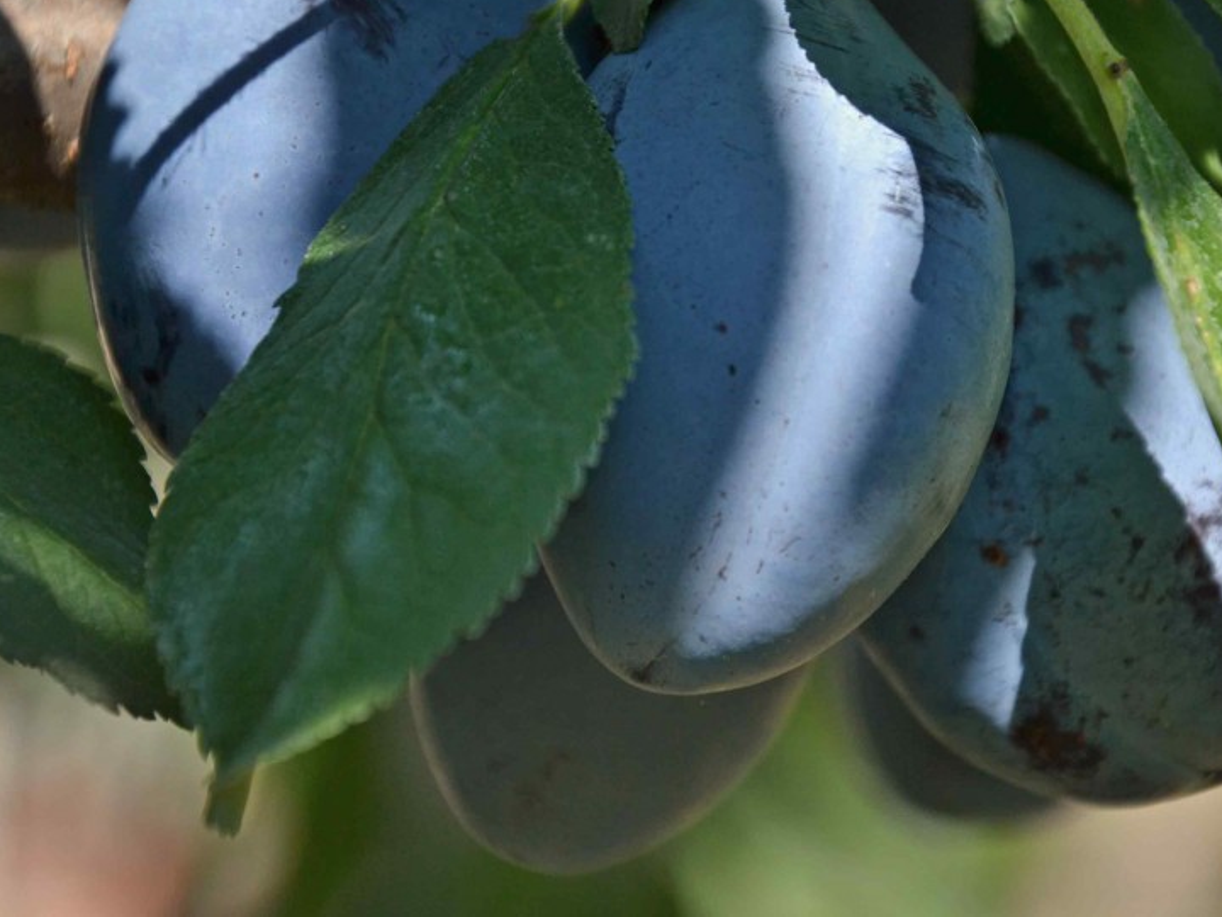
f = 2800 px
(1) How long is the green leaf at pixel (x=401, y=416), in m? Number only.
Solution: 0.046
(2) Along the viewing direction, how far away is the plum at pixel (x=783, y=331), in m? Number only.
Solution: 0.174
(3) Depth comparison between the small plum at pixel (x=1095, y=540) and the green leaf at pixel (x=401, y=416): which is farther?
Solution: small plum
